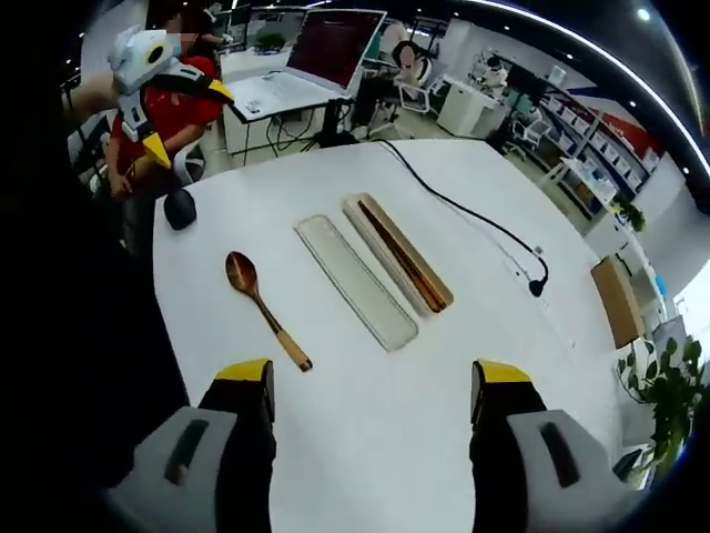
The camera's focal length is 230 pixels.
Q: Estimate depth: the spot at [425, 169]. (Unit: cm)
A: 55.6 cm
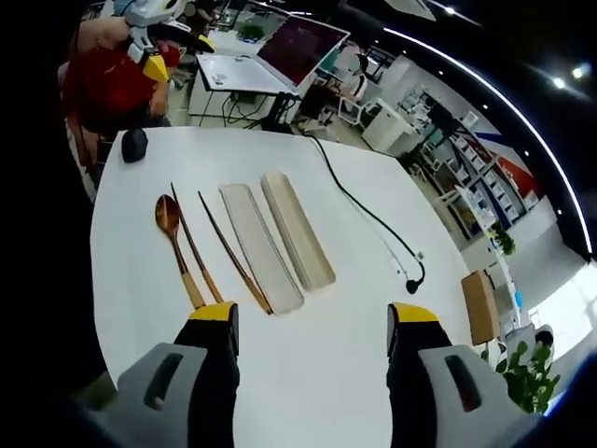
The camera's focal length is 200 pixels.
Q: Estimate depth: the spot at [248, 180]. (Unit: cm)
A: 37.6 cm
